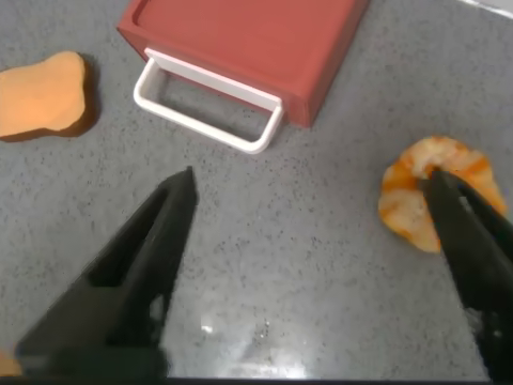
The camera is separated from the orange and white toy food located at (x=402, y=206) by 31.7 centimeters.
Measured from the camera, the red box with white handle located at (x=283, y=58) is 29.8 centimeters away.
